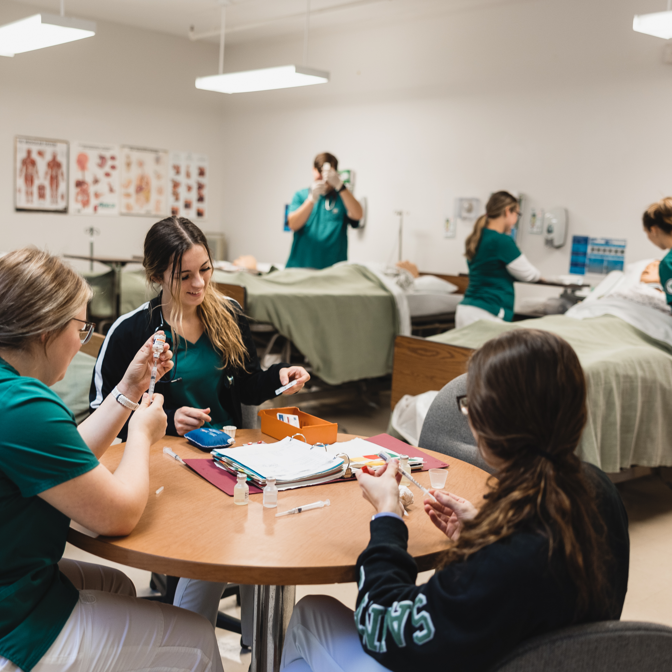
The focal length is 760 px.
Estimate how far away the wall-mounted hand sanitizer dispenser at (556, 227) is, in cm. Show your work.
Opposite edges: (557, 207), (554, 248)
True size ≈ 28.2 cm
Size in the image = √((557 − 554)² + (248 − 207)²) = 41 px
Distance = focal length × true size ÷ size in the image = 760 × 28.2 ÷ 41 = 522.7 cm
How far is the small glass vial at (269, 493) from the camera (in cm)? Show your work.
Opposite edges: (270, 478), (269, 507)
True size ≈ 6.1 cm
Size in the image = √((270 − 269)² + (507 − 478)²) = 29 px
Distance = focal length × true size ÷ size in the image = 760 × 6.1 ÷ 29 = 159.9 cm
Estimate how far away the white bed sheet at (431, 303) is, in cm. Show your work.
Opposite edges: (407, 302), (462, 299)
True size ≈ 38.1 cm
Size in the image = √((462 − 407)² + (302 − 299)²) = 55 px
Distance = focal length × true size ÷ size in the image = 760 × 38.1 ÷ 55 = 526.5 cm
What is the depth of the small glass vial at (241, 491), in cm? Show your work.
Opposite edges: (241, 472), (241, 505)
True size ≈ 6.7 cm
Size in the image = 505 − 472 = 33 px
Distance = focal length × true size ÷ size in the image = 760 × 6.7 ÷ 33 = 154.3 cm
